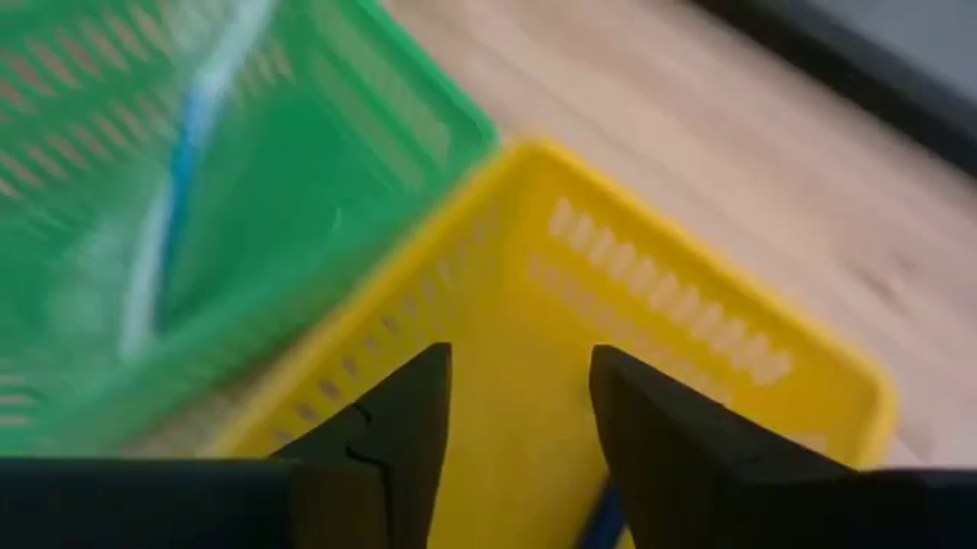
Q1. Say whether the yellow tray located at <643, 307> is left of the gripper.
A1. no

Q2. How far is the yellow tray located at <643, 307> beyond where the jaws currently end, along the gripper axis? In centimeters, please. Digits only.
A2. 4.0

